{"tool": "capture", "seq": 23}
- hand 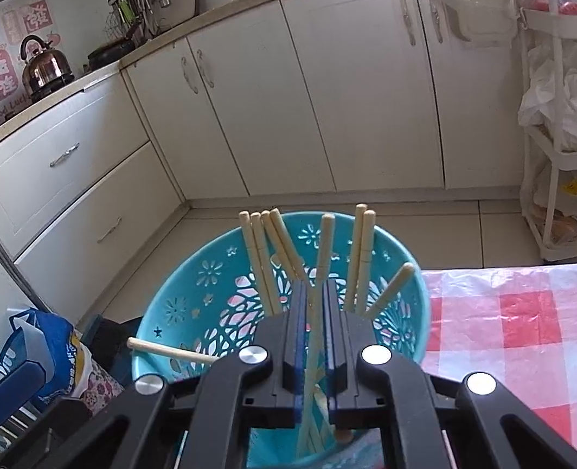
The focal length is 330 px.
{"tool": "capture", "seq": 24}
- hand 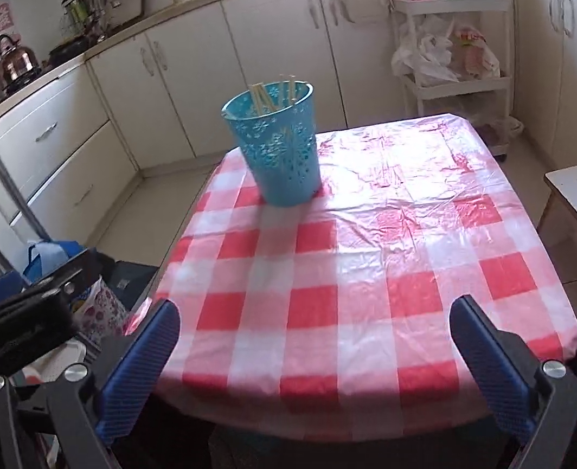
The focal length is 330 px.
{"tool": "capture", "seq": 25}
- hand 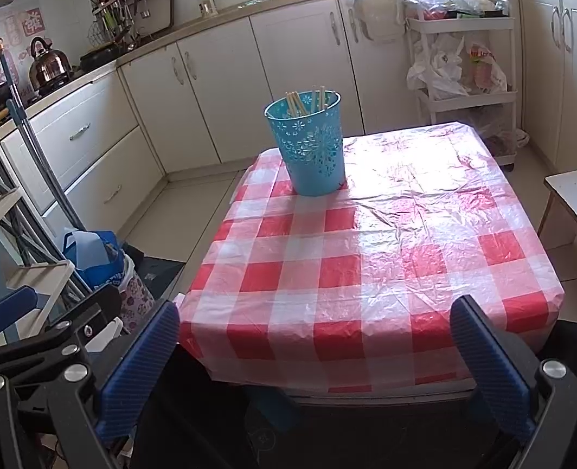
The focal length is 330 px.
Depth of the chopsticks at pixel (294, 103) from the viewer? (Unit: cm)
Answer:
57.6 centimeters
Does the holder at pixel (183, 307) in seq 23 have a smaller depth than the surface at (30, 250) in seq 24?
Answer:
yes
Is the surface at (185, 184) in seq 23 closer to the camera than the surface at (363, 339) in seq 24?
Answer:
no
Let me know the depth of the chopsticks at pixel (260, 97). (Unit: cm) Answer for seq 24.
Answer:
48.7 centimeters
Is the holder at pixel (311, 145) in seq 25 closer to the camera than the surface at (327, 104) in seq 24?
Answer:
yes
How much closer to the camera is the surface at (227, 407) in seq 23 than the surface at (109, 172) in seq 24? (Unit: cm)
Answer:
137.0 centimeters
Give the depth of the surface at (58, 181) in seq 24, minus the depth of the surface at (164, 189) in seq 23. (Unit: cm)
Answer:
-25.6 centimeters
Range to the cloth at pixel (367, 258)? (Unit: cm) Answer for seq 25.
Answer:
43.8 centimeters
